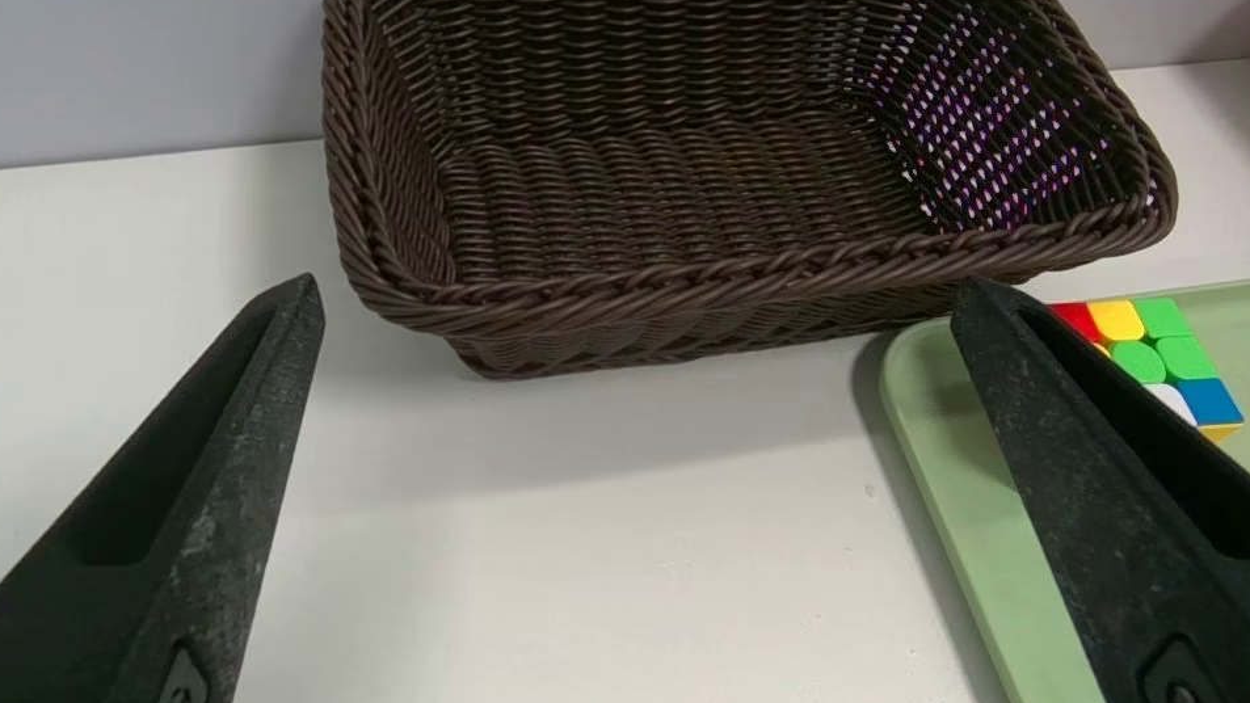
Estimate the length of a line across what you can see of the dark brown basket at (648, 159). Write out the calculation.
True span ~ 30.0 cm
Edges: (328, 173), (1119, 86)
Span in the image = sqrt((1119 - 328)**2 + (173 - 86)**2) = 796 px
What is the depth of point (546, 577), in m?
0.31
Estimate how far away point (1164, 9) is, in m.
0.46
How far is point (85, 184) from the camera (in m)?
0.42
